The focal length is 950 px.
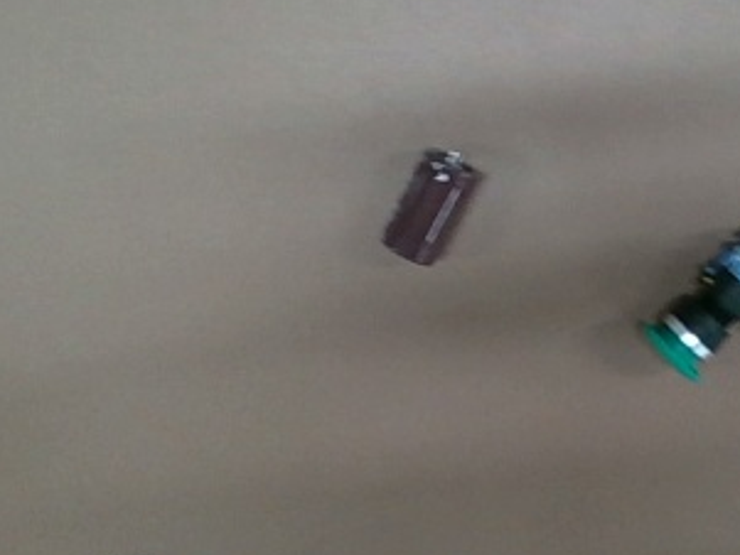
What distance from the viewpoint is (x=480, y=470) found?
1.679 ft

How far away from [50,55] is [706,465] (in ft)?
1.303

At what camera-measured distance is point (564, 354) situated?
48.9 cm

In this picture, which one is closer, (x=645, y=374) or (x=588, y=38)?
(x=588, y=38)

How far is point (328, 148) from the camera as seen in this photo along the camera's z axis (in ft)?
1.585

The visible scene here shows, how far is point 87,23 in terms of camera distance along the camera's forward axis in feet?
1.602

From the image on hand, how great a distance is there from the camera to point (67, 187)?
1.677 feet

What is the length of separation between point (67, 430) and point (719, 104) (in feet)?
1.263

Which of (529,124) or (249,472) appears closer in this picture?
(529,124)

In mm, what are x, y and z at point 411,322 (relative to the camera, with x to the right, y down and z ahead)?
(23, 23, 498)

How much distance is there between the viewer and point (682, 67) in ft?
1.453

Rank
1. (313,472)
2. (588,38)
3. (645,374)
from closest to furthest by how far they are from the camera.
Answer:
(588,38) < (645,374) < (313,472)

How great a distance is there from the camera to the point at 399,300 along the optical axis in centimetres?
49.6

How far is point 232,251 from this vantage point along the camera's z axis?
1.656ft

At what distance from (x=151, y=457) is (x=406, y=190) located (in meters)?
0.206

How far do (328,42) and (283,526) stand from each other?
0.262 metres

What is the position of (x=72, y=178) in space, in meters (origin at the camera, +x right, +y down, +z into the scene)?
(-0.150, -0.052, 0.510)

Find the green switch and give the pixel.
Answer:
(724, 305)
